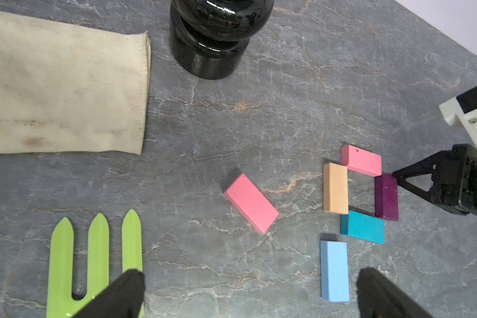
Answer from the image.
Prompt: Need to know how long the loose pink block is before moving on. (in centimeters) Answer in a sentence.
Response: In the real world, the longest dimension of the loose pink block is about 6.0 cm.

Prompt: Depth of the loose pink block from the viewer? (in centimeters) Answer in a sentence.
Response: The camera is separated from the loose pink block by 24.5 cm.

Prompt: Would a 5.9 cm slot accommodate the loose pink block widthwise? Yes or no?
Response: yes

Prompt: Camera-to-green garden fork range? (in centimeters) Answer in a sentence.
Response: The green garden fork appears at a camera distance of 19.4 cm.

